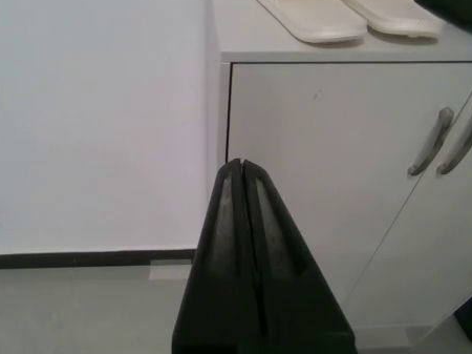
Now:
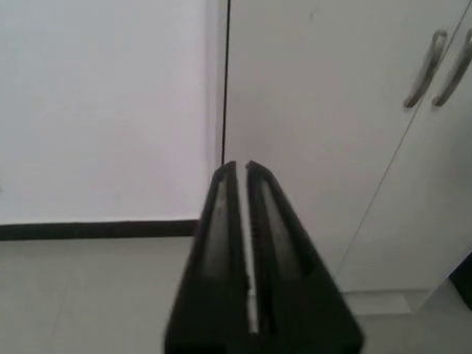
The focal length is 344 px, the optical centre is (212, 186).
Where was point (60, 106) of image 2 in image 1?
[56, 145]
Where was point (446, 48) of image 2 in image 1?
[452, 124]
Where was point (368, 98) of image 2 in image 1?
[372, 167]
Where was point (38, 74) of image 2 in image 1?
[33, 115]
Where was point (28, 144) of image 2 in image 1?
[24, 180]
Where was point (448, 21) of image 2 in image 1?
[456, 99]
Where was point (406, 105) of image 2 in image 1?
[411, 173]
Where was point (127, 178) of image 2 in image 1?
[125, 211]
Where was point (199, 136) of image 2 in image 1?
[198, 172]
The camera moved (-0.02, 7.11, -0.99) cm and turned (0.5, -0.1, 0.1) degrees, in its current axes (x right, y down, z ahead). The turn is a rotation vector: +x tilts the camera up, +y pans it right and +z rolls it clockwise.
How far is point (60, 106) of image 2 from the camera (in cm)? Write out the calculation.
In image 1: (56, 145)
Lens distortion: small
With the camera's turn undone = (56, 145) rotated by (-0.5, 0.1, -0.1) degrees = (57, 148)
Shift in y = 148 - 106 = 42 px
Pixels from centre = 148 - 186 = -38 px
Depth = (focal length * move down - pixels from centre * move ahead) / shift = (344 * 7.11 - (-38) * (-0.99)) / 42 = (2445.84 - 37.62) / 42 = 2408.22 / 42 = 57.3 cm
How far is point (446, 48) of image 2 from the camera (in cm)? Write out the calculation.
In image 1: (452, 124)
Lens distortion: small
With the camera's turn undone = (452, 124) rotated by (-0.5, 0.1, -0.1) degrees = (452, 127)
Shift in y = 127 - 48 = 79 px
Pixels from centre = 127 - 186 = -59 px
Depth = (focal length * move down - pixels from centre * move ahead) / shift = (344 * 7.11 - (-59) * (-0.99)) / 79 = (2445.84 - 58.41) / 79 = 2387.43 / 79 = 30.2 cm
